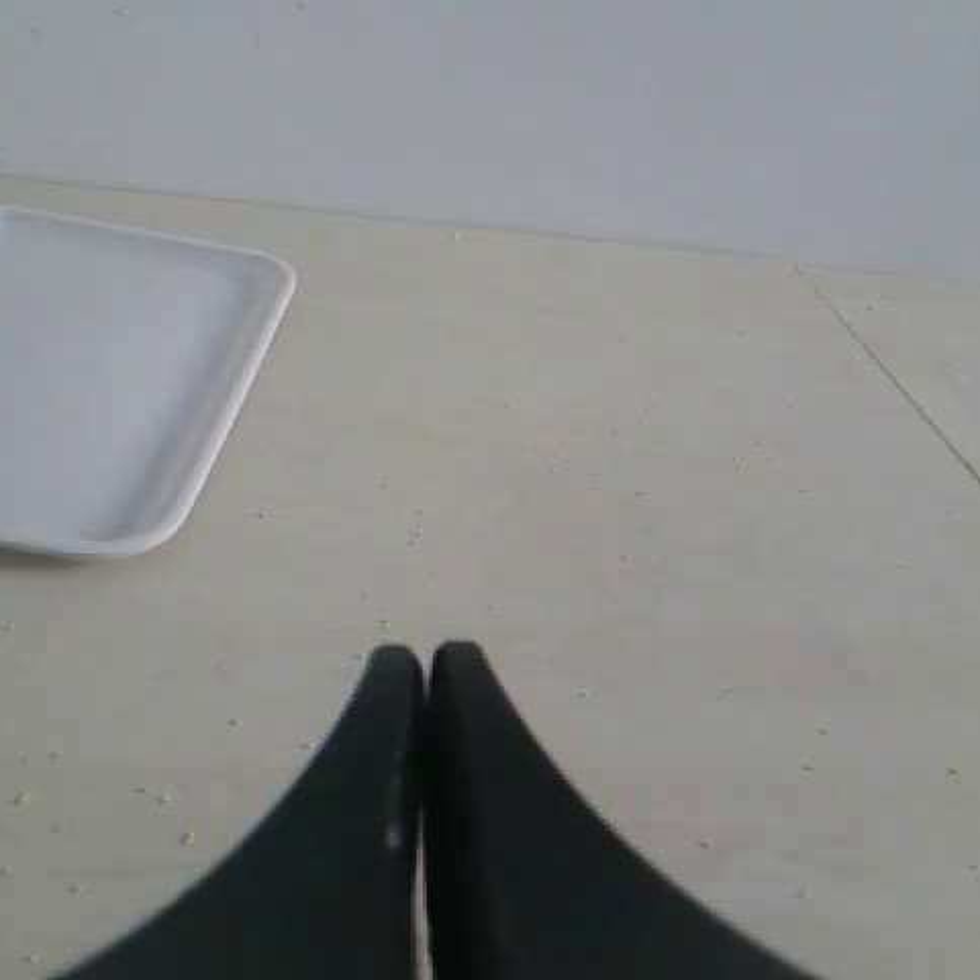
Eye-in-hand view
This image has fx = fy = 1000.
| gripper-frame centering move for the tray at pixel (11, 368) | left 7.4 inches, down 2.2 inches |
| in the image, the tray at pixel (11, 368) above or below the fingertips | above |
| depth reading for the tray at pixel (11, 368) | 18.1 inches |
